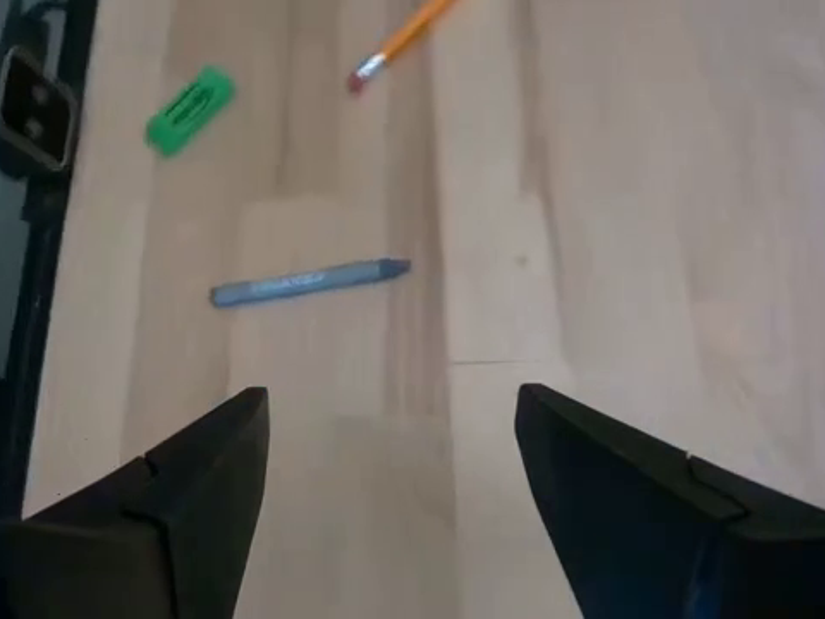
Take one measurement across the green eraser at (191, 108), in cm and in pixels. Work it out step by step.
Actual size ~ 4.9 cm
Edges: (155, 145), (224, 76)
Size in pixels = sqrt((224 - 155)**2 + (145 - 76)**2) = 98 px
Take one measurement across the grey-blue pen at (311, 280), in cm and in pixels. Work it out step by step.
Actual size ~ 8.8 cm
Edges: (211, 298), (410, 264)
Size in pixels = sqrt((410 - 211)**2 + (298 - 264)**2) = 202 px
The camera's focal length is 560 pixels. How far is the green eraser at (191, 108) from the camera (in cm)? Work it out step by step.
Depth = focal length * actual size / size in pixels = 560 * 4.9 / 98 = 28.0 cm
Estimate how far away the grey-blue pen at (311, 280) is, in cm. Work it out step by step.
Depth = focal length * actual size / size in pixels = 560 * 8.8 / 202 = 24.4 cm
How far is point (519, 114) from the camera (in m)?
0.250
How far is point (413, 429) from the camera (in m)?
0.221
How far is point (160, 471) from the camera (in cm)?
6.9
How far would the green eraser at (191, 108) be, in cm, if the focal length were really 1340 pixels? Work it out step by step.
Depth = focal length * actual size / size in pixels = 1340 * 4.9 / 98 = 67.0 cm
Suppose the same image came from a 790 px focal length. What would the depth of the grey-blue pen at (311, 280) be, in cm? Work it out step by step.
Depth = focal length * actual size / size in pixels = 790 * 8.8 / 202 = 34.4 cm
